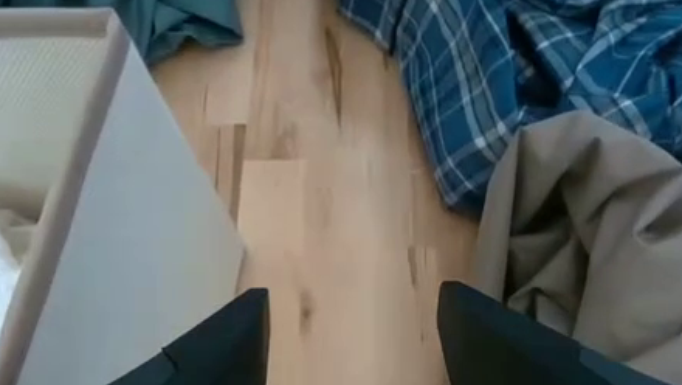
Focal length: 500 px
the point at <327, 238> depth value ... 34 cm
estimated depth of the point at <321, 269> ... 33 cm
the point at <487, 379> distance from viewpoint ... 8 cm
